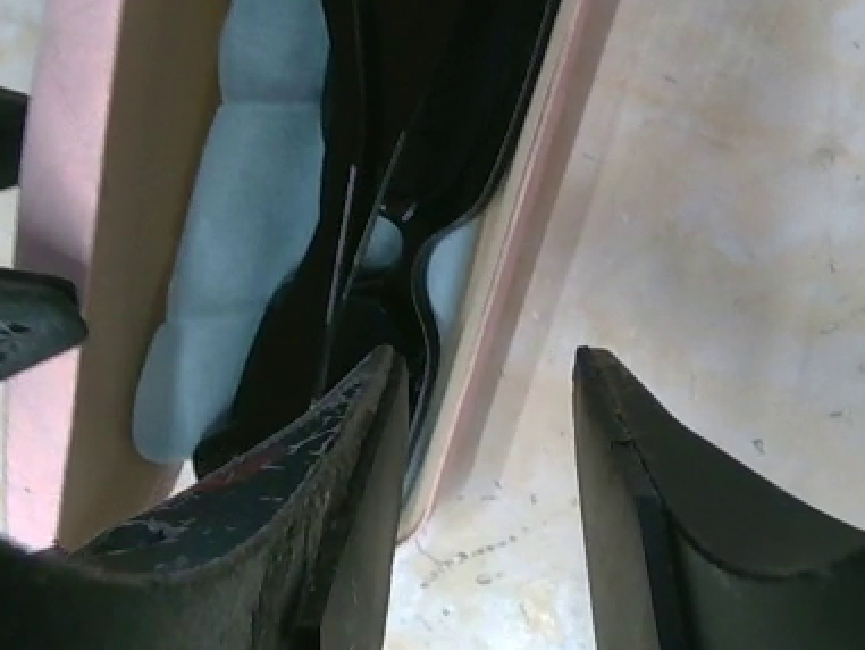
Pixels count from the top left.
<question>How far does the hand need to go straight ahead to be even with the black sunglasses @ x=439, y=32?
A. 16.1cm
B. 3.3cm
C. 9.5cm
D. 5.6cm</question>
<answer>D. 5.6cm</answer>
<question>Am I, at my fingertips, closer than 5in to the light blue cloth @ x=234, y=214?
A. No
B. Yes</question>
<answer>B. Yes</answer>
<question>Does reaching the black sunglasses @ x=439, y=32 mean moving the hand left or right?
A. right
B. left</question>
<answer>B. left</answer>
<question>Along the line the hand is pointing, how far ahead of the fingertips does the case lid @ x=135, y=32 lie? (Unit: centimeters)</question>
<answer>2.3cm.</answer>
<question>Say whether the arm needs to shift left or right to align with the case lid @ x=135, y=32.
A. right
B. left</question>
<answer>B. left</answer>
